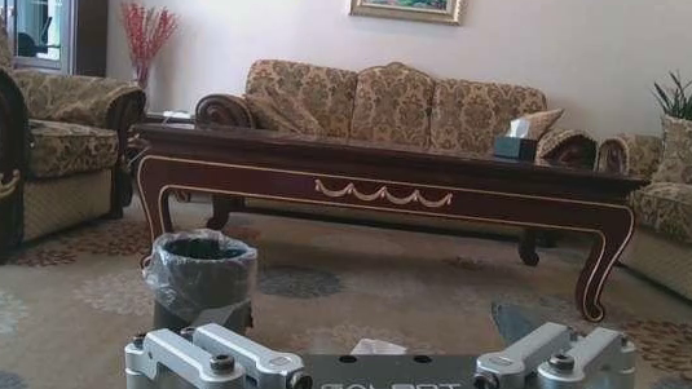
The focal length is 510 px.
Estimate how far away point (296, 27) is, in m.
3.632
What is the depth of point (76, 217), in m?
2.077
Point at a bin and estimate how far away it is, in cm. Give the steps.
Position in the image: (202, 279)
Edge pixels: (143, 278), (255, 281)
Apparent span = √((255 − 143)² + (281 − 278)²) = 112 px
Physical span ≈ 24.6 cm
Distance = focal length × physical span / apparent span = 510 × 24.6 / 112 = 112.0 cm
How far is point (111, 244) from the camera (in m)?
2.009
